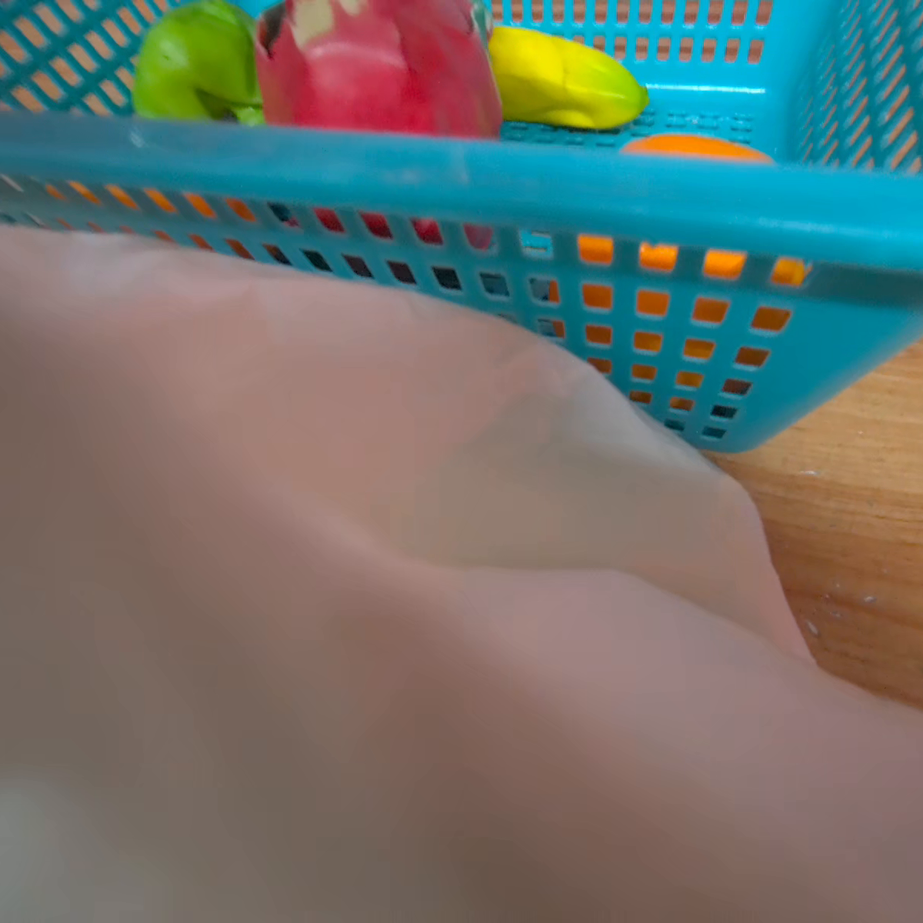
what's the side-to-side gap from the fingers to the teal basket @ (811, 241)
36 millimetres to the right
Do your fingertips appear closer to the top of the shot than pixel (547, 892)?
yes
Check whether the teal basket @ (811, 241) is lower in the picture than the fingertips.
no
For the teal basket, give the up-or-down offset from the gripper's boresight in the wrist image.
80 millimetres up
